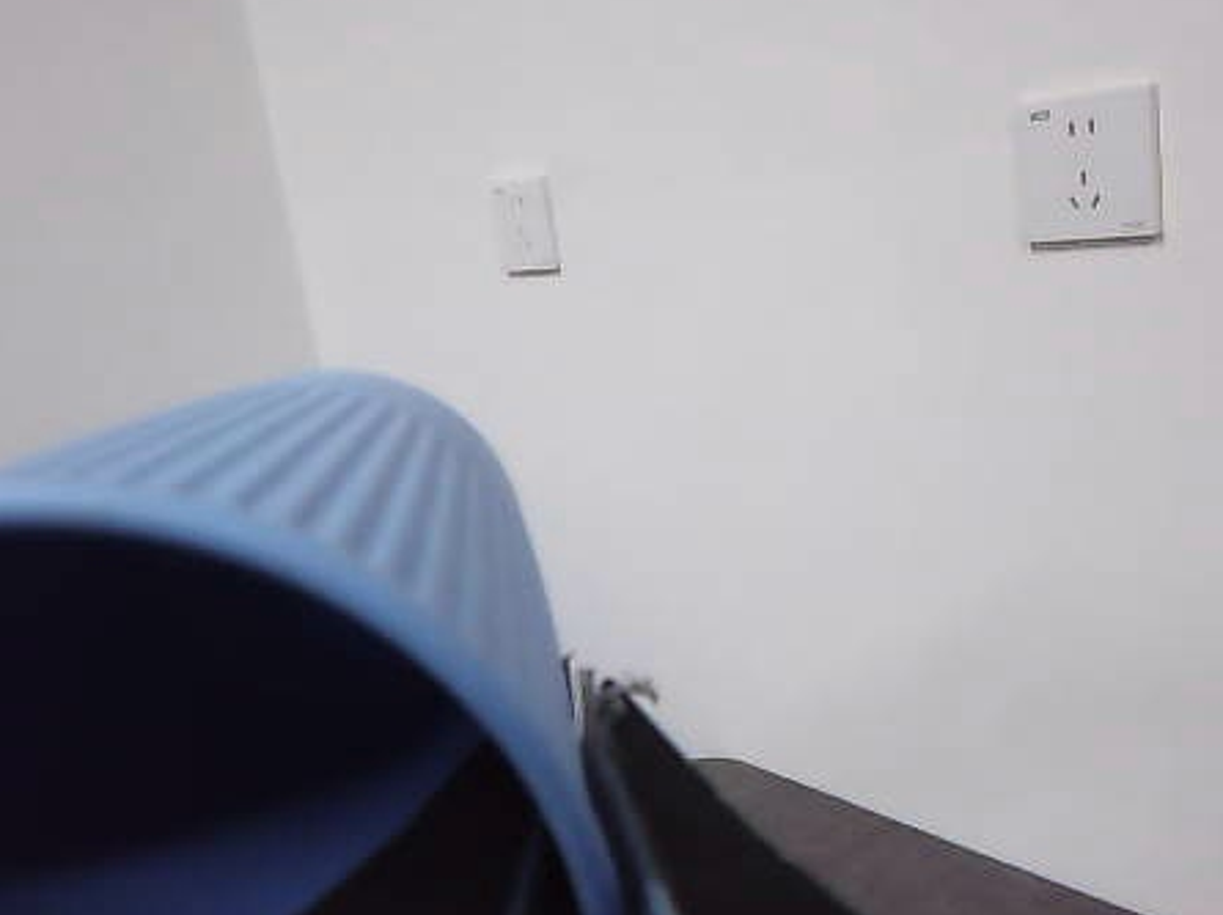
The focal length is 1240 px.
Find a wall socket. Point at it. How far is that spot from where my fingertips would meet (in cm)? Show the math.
Where the fingertips would meet: pixel (587, 718), depth ≈ 13.4 cm
Wall socket: pixel (1086, 166), depth ≈ 73.2 cm
Forward = object depth − fingertip depth = 73.2 − 13.4 = 59.8 cm
Right of the fingertips ≈ 29.3 cm
Down from the fingertips ≈ -21.0 cm
Straight-line distance = √(forward² + right² + down²) = √(59.8² + 29.3² + (-21.0)²) = 69.8 cm
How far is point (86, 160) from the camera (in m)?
1.181
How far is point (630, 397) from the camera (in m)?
1.071
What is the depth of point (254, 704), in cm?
18.0
